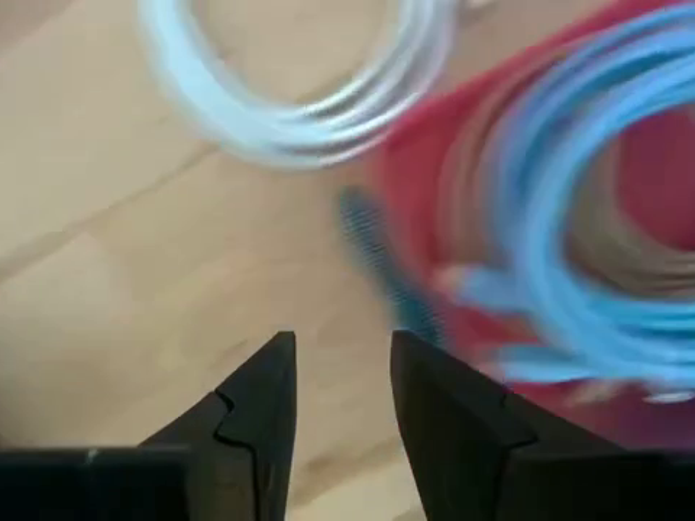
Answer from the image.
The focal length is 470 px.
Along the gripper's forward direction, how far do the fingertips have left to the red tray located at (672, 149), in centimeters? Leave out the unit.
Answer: 14.9
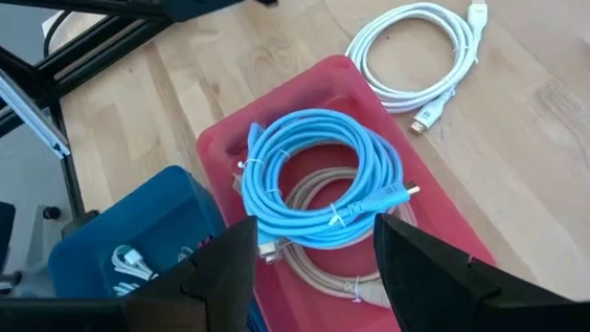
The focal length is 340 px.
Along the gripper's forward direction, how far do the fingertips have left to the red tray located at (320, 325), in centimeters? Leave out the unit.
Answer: 16.3
